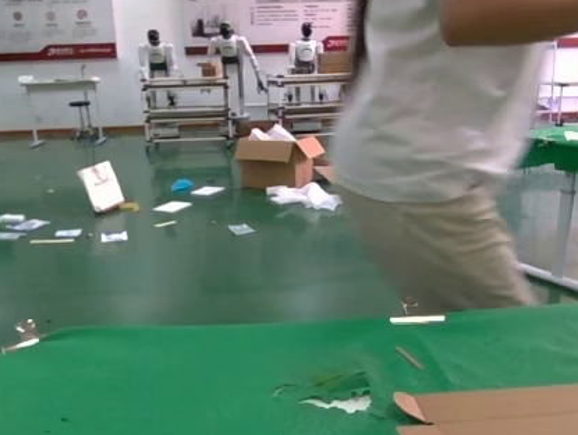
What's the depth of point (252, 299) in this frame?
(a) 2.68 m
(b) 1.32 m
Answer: a
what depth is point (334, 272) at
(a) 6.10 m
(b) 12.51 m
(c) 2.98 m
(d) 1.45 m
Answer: c
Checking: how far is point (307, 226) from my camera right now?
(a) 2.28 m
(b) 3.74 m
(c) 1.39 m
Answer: b
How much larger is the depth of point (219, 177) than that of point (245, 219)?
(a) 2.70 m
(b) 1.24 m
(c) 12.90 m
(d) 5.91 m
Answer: b
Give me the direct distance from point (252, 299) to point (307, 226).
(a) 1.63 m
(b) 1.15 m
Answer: b
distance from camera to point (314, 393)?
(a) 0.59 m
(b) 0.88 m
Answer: a
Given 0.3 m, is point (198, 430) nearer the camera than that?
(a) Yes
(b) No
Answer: b
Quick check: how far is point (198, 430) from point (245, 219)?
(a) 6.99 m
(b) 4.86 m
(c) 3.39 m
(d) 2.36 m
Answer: c
